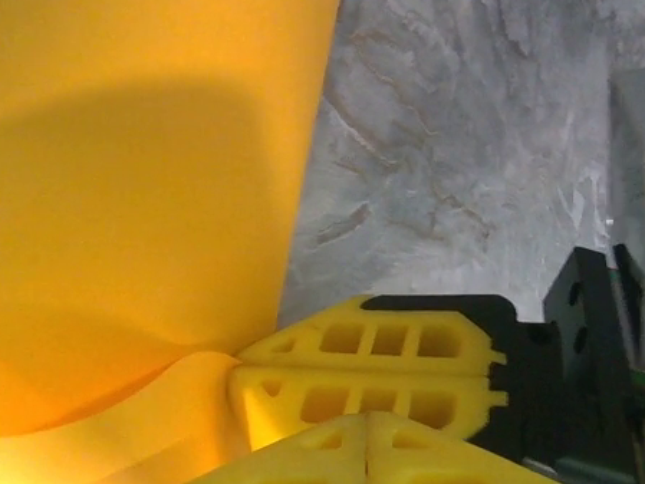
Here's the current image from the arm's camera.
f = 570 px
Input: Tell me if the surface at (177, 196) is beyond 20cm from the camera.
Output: No
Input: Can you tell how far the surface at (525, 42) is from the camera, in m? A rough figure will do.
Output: Roughly 0.24m
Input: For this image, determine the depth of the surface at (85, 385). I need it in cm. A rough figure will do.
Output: Roughly 12cm
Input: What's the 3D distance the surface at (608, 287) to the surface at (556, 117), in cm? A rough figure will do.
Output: Roughly 17cm
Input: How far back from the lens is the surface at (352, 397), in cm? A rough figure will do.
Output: Roughly 12cm
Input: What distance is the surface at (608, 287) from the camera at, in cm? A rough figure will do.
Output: Roughly 14cm
